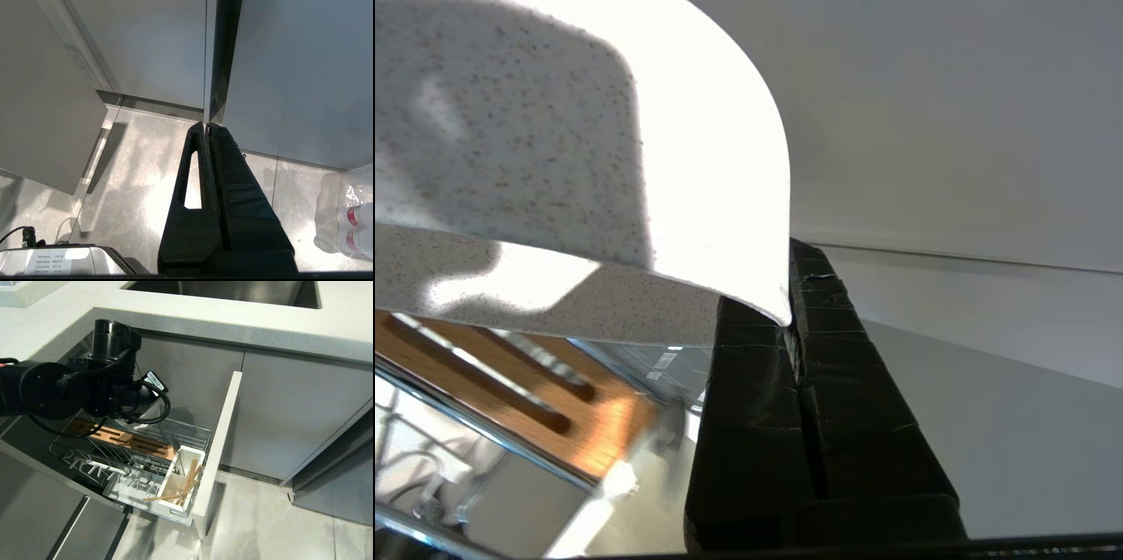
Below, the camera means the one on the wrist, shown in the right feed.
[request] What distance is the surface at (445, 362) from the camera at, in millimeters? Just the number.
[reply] 198
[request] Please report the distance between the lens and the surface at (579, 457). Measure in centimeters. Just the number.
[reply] 22.5
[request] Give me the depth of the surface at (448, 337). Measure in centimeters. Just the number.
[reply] 19.9
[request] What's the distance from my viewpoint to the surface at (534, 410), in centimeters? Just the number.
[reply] 21.5
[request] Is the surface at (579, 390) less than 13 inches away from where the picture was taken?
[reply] yep
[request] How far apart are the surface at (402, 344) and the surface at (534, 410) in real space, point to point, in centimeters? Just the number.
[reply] 5.7
